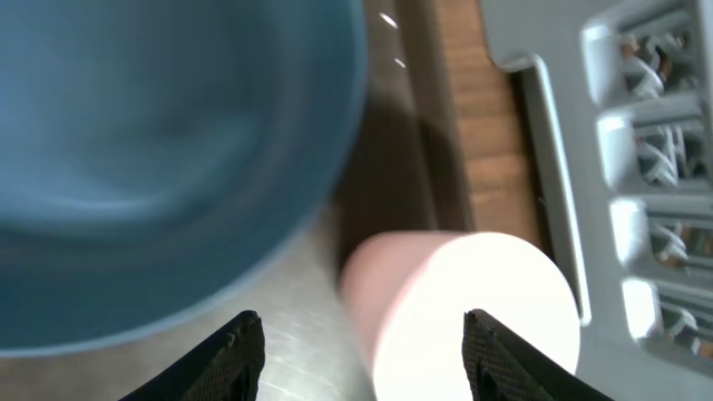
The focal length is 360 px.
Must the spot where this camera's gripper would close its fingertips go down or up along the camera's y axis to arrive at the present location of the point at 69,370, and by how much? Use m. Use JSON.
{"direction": "down", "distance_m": 0.039}

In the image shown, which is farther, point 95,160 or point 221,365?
point 95,160

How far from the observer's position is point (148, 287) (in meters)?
0.130

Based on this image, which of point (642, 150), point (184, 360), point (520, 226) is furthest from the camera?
point (520, 226)

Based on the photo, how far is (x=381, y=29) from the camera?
0.189m

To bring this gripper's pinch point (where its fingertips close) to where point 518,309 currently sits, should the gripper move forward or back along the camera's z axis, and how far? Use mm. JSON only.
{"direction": "forward", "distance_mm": 24}

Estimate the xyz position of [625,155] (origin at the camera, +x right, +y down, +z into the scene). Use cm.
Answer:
(12.2, -2.1, 16.4)

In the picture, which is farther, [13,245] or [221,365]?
[13,245]

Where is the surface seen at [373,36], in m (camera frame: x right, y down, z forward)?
(0.007, -0.086, 0.187)

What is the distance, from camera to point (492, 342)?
0.075 m

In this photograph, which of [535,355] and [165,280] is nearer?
[535,355]

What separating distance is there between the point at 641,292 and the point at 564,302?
0.077 m

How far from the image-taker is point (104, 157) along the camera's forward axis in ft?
0.498

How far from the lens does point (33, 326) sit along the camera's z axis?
11.3cm

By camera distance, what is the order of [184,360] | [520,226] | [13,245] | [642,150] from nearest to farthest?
[184,360] < [13,245] < [642,150] < [520,226]

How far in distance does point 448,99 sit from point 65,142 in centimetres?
18.3

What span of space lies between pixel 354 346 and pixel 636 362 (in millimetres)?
140

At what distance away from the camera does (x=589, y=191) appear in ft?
0.577

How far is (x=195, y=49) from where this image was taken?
16.0 cm

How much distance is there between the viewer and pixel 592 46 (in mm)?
158

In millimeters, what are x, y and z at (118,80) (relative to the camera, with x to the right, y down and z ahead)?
(-102, -51, 152)

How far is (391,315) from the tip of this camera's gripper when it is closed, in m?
0.013

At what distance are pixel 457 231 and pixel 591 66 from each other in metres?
0.102

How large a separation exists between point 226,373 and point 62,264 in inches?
4.28

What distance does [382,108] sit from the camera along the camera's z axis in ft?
0.626

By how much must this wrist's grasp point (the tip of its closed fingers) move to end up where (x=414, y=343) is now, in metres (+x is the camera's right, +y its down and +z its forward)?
(0.017, 0.009, 0.012)

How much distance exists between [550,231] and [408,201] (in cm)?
9.2
